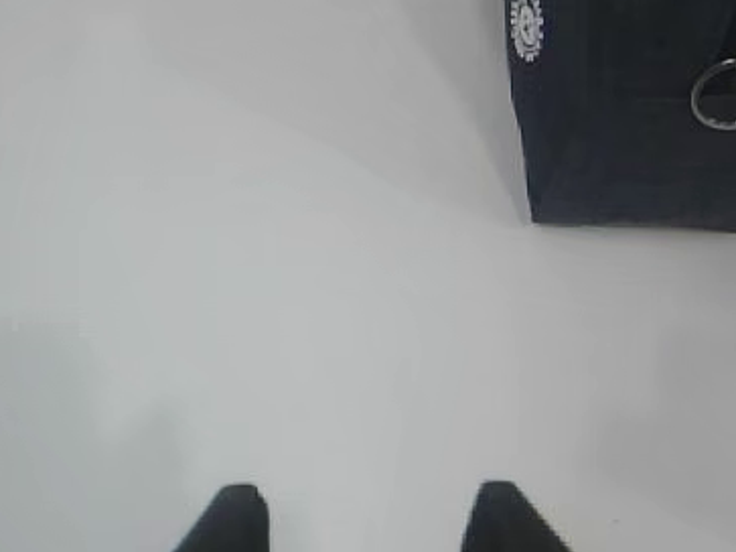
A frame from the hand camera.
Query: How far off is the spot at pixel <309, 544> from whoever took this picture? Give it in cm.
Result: 37 cm
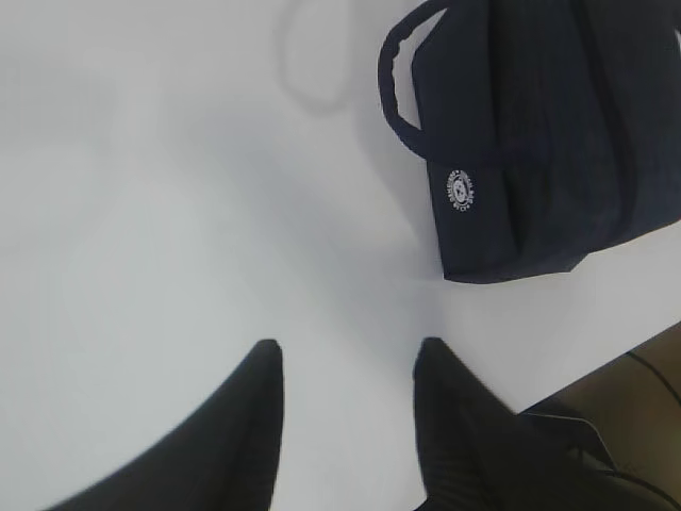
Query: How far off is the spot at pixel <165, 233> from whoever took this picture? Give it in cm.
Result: 52 cm
